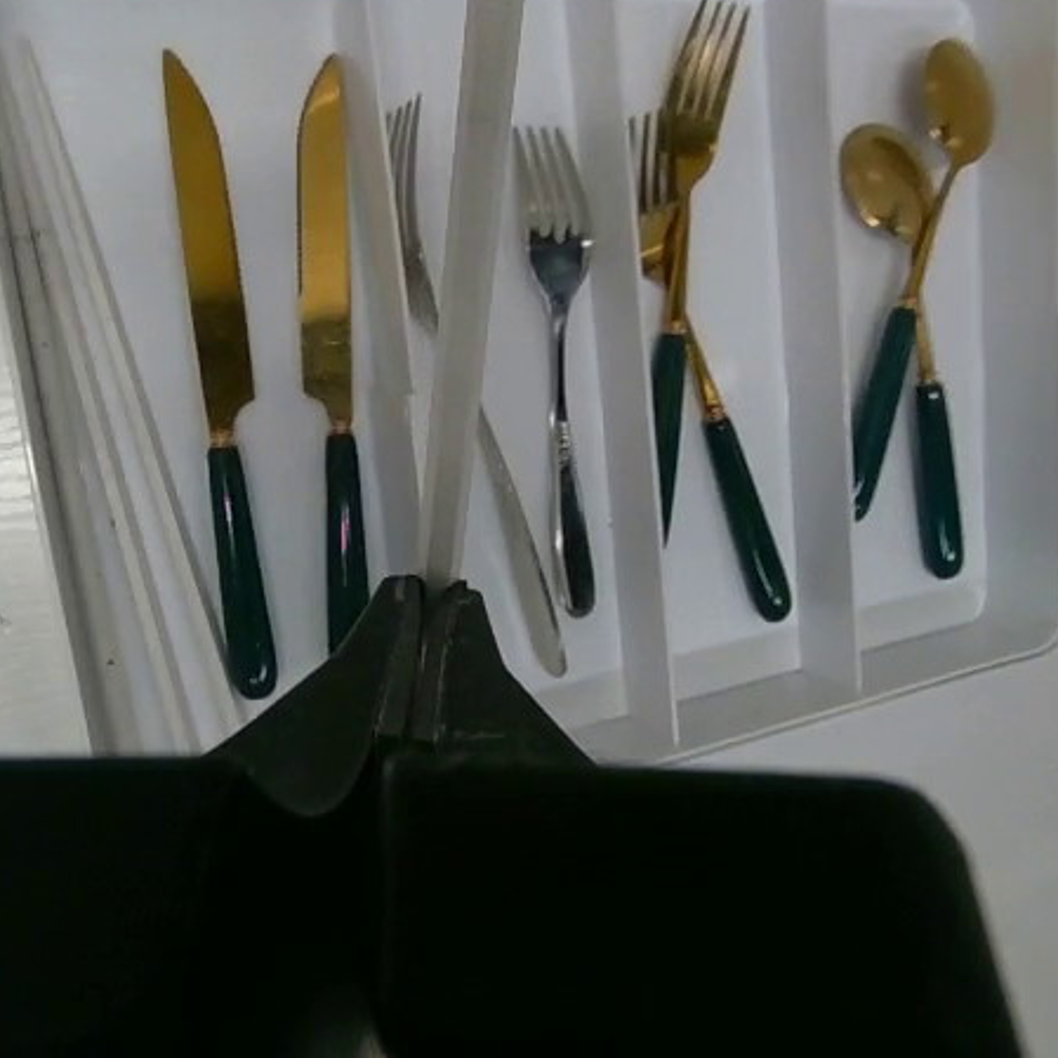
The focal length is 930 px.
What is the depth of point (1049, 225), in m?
0.349
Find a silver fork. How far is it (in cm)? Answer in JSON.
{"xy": [550, 192], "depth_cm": 30.4}
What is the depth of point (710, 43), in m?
0.318
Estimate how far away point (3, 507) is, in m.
0.269
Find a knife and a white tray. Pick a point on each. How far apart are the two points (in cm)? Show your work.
Knife: at (206, 210), depth ≈ 27.3 cm
White tray: at (823, 74), depth ≈ 32.0 cm
Offset across the image ≈ 21.1 cm
Depth offset = 32.0 − 27.3 = 4.7 cm
Distance = √(offset across the image² + depth offset²) = √(21.1² + 4.7²) = 21.6 cm
